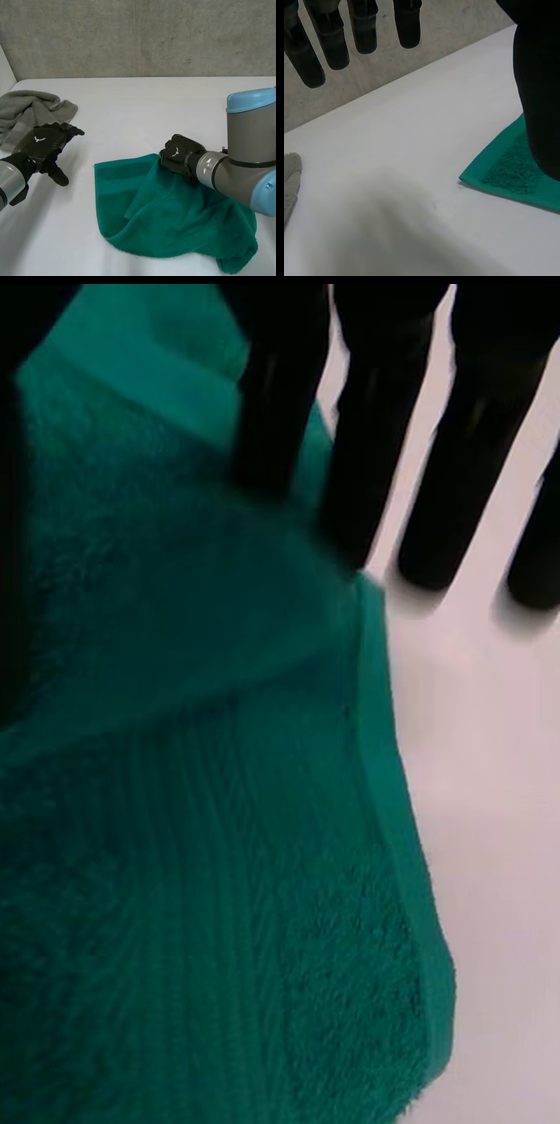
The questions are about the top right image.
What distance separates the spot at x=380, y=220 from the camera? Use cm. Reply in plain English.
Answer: The estimated depth of the spot at x=380, y=220 from the camera is 23.1 cm.
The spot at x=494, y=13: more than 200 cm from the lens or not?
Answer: No.
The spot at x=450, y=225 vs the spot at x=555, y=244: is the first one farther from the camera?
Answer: Yes.
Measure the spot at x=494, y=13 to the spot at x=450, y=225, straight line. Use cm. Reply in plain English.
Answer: Going straight from the spot at x=494, y=13 to the spot at x=450, y=225 covers 88.8 cm.
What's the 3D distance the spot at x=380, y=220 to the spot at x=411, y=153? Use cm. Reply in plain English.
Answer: Taking depth into account, the spot at x=380, y=220 and the spot at x=411, y=153 are 11.0 cm apart.
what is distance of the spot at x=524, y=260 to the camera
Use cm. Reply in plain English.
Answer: From where the picture was taken, the spot at x=524, y=260 is about 16.4 cm away.
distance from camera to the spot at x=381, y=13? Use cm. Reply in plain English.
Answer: From the viewpoint of this photo, the spot at x=381, y=13 is 69.1 cm away.
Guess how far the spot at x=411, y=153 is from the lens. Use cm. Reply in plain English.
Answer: The distance from the camera to the spot at x=411, y=153 comes out to 32.3 cm.
